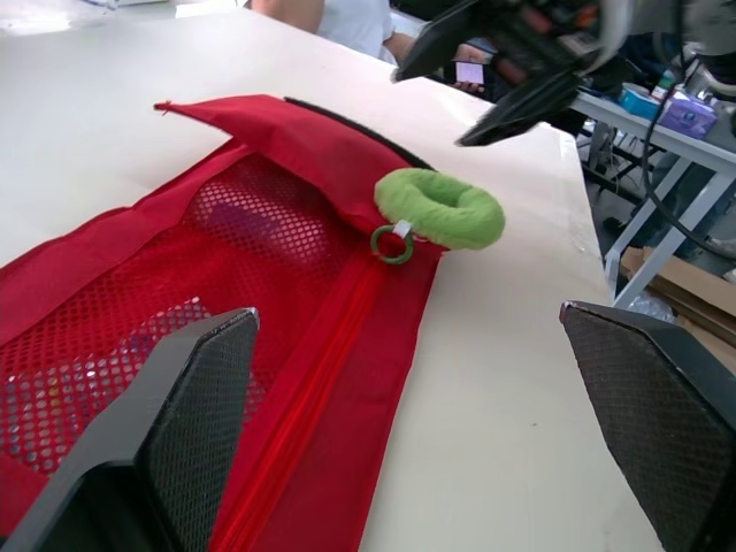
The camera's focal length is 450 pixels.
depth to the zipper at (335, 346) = 8 inches
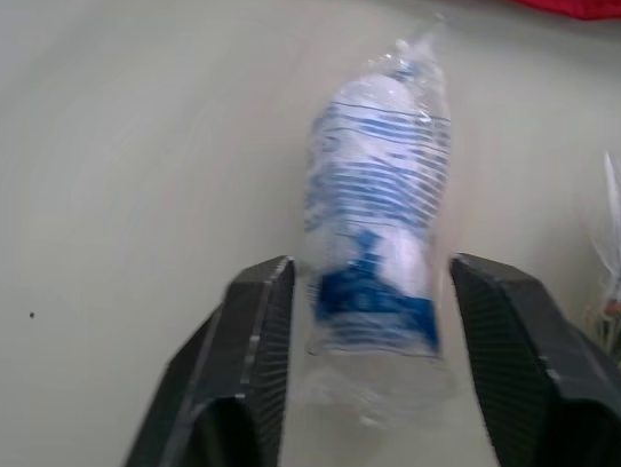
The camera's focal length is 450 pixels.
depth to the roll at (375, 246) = 4 inches
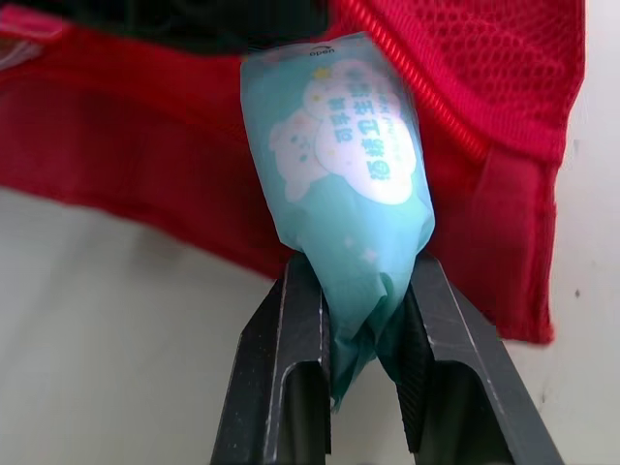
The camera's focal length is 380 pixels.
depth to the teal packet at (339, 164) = 3 inches
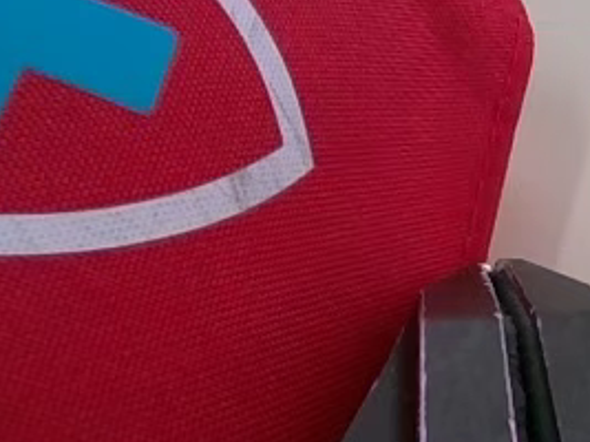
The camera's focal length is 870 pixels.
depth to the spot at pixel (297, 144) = 4 inches
